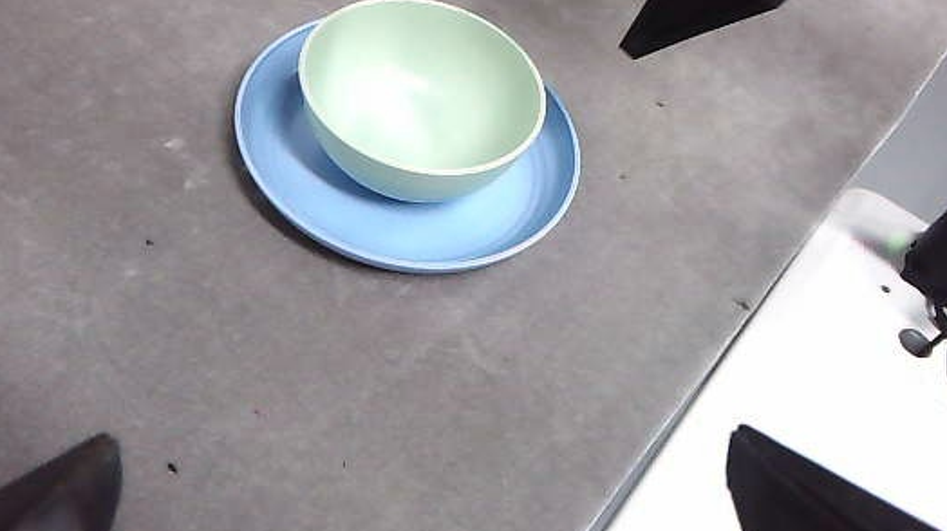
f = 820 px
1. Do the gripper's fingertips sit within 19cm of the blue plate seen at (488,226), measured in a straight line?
no
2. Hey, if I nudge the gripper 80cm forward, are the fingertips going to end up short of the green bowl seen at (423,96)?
no
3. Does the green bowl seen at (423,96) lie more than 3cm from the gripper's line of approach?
no
